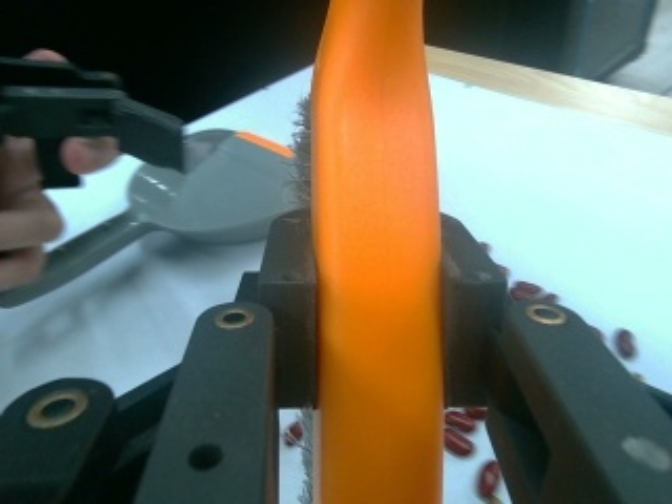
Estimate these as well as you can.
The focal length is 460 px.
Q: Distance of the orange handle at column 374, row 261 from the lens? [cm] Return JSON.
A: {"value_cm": 7.4}
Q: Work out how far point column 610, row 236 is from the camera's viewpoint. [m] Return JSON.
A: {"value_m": 0.283}
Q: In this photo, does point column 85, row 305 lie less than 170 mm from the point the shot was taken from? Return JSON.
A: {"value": false}
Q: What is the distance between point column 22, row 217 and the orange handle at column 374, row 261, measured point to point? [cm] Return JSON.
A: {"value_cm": 19.9}
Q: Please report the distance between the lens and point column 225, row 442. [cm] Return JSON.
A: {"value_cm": 4.9}
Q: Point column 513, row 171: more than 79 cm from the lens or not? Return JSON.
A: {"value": false}
